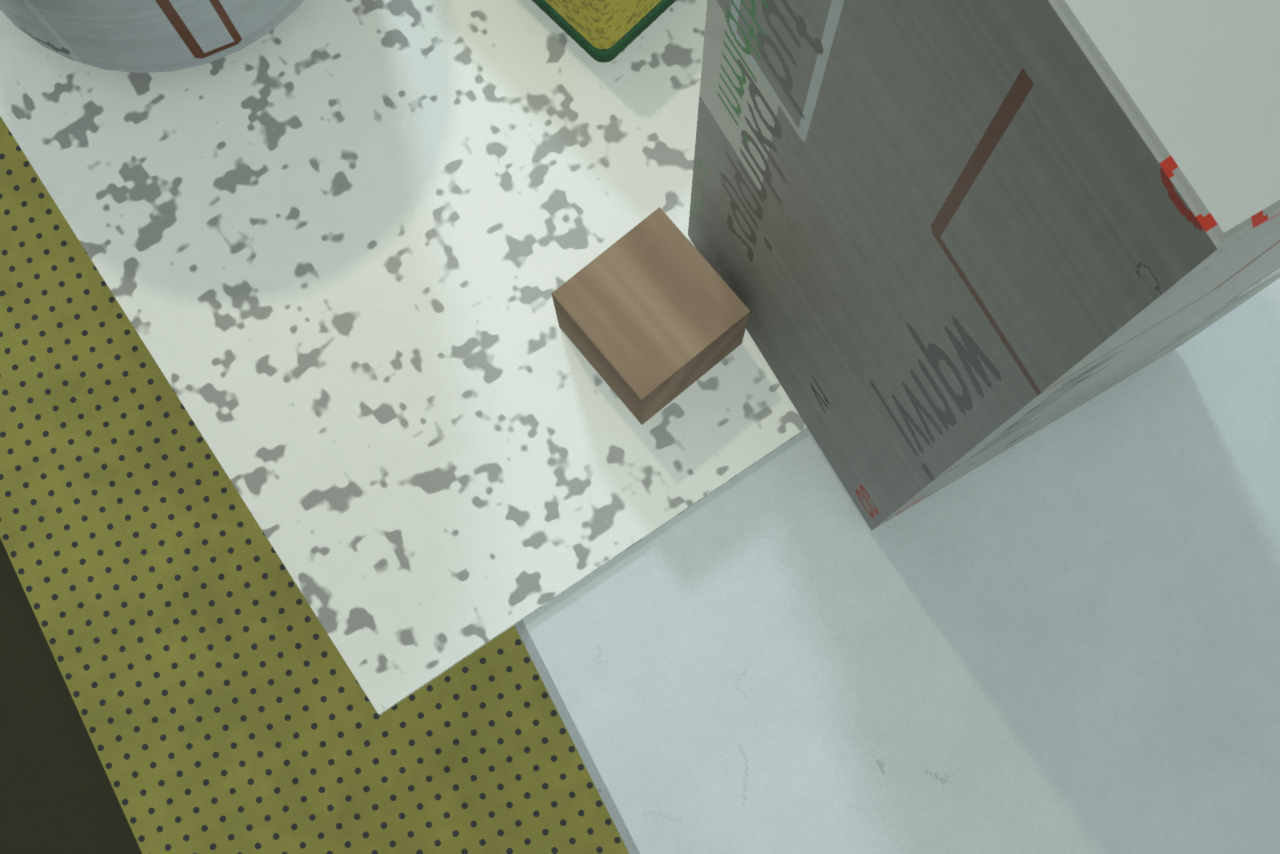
From this vantage point, how far off is the block located at column 650, row 315? Measure in inches. Round it.
12
How far is pixel column 761, row 175 from me, looking through this camera? Measure in inches. Round it.
10
What's the distance to pixel column 1252, row 266 from the camera position? Measure in inches. Round it.
7
the depth at pixel column 675, row 313? Measure in inches. Round it.
12
Could you check if pixel column 864, row 503 is closer to the camera than 6 inches? (yes/no)
no
